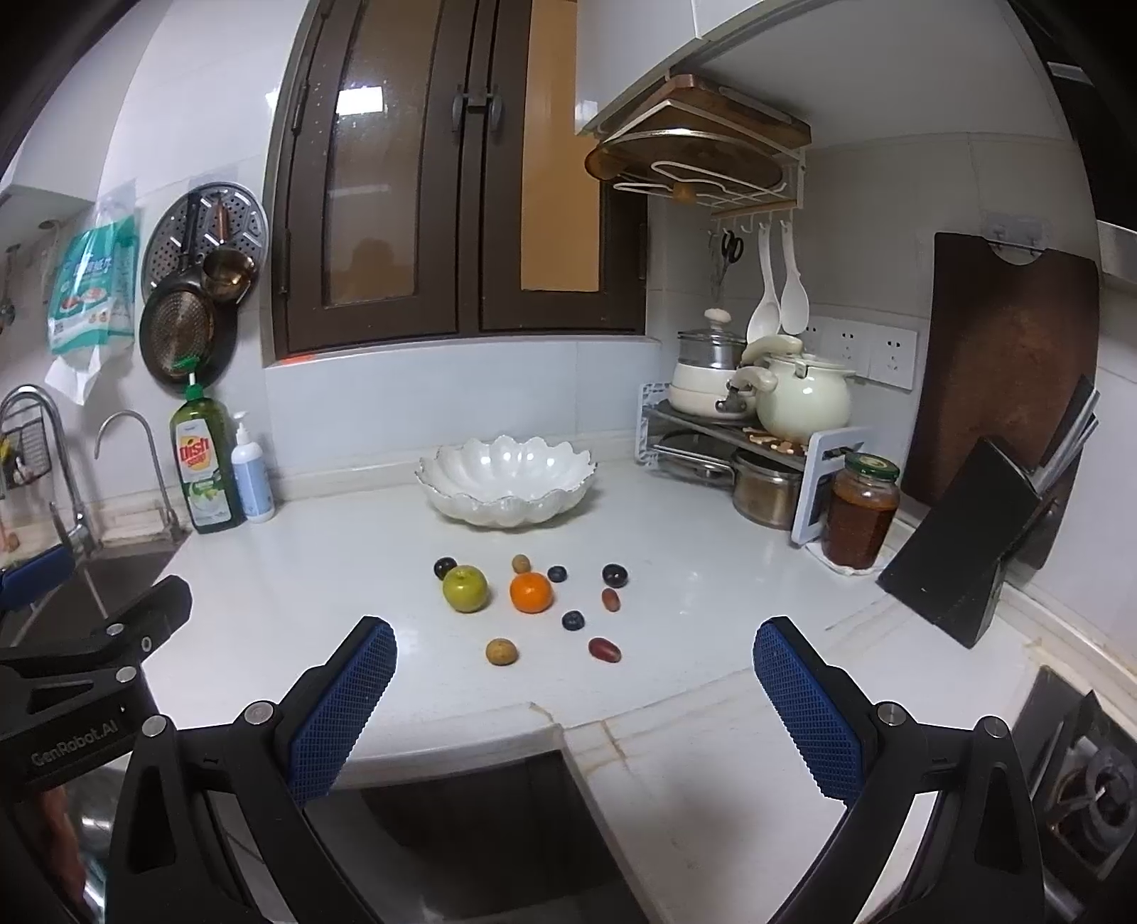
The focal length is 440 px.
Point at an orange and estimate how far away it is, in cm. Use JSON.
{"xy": [531, 592], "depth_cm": 44.4}
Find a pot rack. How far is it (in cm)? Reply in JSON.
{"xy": [737, 438], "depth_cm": 63.8}
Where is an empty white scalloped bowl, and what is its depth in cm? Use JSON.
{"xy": [506, 480], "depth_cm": 77.6}
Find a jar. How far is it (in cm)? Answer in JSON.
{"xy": [859, 510], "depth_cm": 48.5}
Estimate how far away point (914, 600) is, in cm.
41.7
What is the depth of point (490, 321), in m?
0.803
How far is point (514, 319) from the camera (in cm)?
81.8
